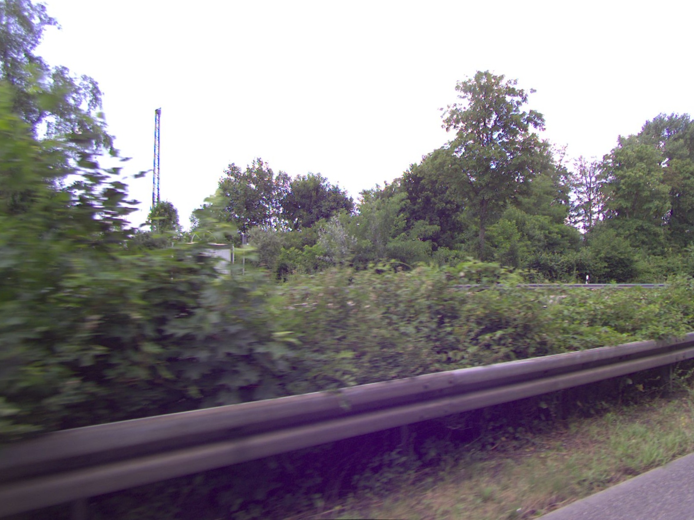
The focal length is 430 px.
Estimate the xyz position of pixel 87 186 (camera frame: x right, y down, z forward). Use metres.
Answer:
(-1.47, -0.40, 2.48)

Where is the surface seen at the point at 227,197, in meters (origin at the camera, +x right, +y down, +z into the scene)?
(-10.95, -5.52, 39.78)

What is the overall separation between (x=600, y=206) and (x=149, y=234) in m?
72.1

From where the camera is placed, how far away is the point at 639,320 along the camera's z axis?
4755 millimetres

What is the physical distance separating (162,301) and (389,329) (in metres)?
1.69

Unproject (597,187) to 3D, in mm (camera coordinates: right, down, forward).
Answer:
(41306, -11442, 69090)

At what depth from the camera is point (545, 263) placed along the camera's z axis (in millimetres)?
30257

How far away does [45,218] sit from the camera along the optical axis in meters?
2.33

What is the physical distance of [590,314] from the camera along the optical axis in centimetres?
517

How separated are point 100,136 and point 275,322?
1.35 metres

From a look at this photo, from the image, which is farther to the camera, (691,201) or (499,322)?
(691,201)

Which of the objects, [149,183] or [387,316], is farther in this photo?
[149,183]

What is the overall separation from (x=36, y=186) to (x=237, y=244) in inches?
51.4

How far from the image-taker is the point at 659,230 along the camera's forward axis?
226ft

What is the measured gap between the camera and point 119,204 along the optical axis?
2.61 metres

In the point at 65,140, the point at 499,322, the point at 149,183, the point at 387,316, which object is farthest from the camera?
the point at 149,183

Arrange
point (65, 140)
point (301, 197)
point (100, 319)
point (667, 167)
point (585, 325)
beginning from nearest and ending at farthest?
point (100, 319), point (65, 140), point (585, 325), point (301, 197), point (667, 167)

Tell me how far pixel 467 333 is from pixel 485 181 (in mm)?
24267

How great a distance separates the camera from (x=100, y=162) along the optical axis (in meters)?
2.60

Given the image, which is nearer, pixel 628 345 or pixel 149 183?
pixel 628 345

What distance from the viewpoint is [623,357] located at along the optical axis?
4284 millimetres

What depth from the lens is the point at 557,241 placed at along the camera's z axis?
4875 centimetres

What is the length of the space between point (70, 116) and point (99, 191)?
0.41 meters
